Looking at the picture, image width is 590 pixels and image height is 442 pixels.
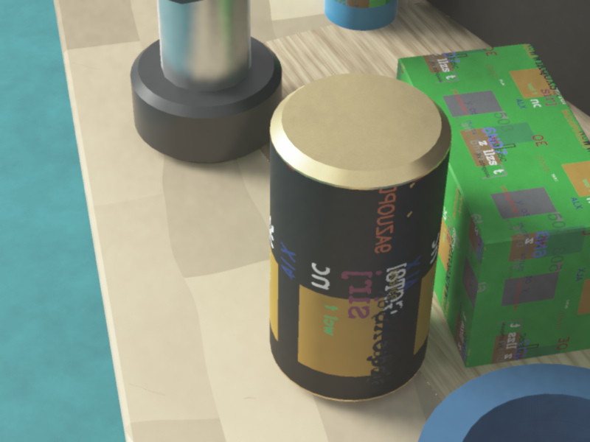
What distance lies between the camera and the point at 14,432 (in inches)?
57.00

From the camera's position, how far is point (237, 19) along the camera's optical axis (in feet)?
2.014

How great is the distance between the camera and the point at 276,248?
501mm

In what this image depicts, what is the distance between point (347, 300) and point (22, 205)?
1293mm

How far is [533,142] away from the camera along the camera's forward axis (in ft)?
1.793

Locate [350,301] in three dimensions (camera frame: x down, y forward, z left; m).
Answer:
(0.030, 0.492, -0.021)

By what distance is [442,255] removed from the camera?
56.1cm

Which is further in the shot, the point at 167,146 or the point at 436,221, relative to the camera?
the point at 167,146

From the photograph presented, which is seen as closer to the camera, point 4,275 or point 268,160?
point 268,160

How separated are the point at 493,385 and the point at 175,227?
7.62 inches

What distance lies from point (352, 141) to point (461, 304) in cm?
11.0

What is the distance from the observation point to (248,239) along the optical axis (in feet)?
1.993

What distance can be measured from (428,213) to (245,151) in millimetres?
185

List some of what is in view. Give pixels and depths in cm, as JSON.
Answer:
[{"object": "box", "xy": [509, 205], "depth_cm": 51.7}]

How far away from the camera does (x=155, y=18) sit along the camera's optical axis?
0.742 metres

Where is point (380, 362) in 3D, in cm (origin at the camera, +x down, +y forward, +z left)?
(5.6, 51.7, -3.4)

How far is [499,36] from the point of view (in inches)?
27.50
